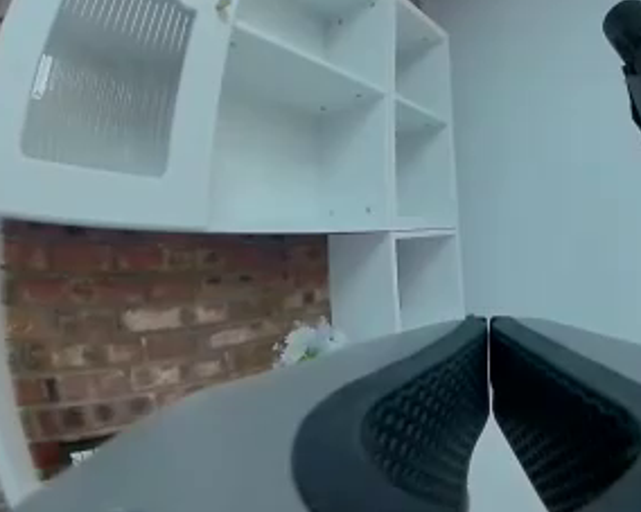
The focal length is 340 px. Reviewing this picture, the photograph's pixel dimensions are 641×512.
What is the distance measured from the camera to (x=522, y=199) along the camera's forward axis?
3.474 feet

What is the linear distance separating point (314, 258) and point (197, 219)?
0.55 metres

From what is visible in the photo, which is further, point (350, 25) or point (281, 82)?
point (350, 25)

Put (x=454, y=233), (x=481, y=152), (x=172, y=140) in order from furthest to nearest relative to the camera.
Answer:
1. (x=481, y=152)
2. (x=454, y=233)
3. (x=172, y=140)

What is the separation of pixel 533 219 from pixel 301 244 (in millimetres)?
777

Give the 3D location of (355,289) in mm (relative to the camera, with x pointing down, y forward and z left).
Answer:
(83, 874, -82)

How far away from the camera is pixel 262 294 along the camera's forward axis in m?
0.93

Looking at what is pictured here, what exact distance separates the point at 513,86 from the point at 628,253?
0.77 meters

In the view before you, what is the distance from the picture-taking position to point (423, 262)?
3.386 ft

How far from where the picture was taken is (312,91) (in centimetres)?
75.9

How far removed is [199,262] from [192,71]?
1.473ft

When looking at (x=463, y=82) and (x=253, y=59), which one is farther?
(x=463, y=82)

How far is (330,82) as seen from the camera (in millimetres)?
705

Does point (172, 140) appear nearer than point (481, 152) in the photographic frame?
Yes

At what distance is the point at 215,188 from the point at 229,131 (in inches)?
4.98

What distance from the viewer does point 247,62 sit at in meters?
0.63

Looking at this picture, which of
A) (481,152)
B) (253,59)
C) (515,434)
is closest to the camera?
(515,434)

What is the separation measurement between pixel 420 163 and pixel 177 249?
0.69 meters

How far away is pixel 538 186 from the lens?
3.305 feet

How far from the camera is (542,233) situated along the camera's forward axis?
101.4 cm

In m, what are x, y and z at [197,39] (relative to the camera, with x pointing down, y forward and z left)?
(-0.290, 0.464, 0.202)

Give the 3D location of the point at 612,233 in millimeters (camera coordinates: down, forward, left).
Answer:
(-20, 831, -904)

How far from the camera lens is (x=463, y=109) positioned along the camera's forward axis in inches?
47.62
